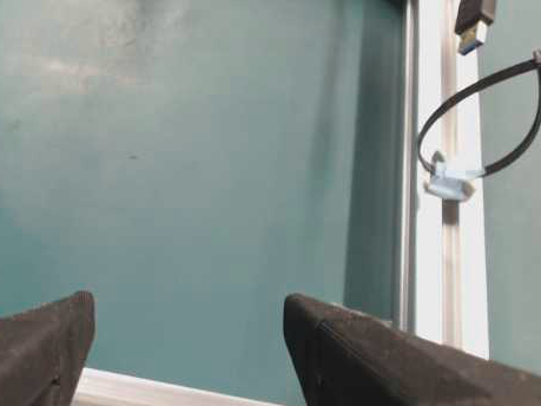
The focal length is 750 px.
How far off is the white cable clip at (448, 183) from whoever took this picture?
Maybe 324 mm.
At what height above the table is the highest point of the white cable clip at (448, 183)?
It reaches 39 mm.
